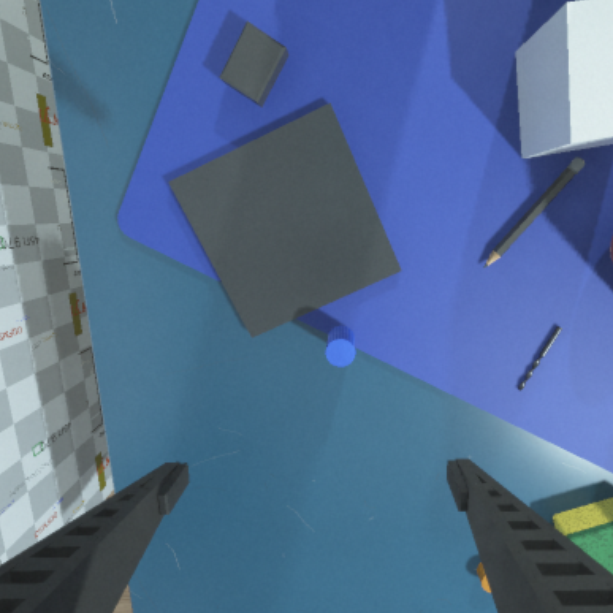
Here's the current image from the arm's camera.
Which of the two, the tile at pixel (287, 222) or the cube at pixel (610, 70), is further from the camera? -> tile
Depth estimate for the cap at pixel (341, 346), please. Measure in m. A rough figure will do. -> 0.25
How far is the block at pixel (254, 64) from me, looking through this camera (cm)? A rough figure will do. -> 24
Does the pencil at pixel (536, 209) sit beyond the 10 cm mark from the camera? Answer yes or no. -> Yes.
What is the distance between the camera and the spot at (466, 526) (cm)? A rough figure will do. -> 31
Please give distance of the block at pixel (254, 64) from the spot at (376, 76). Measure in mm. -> 69
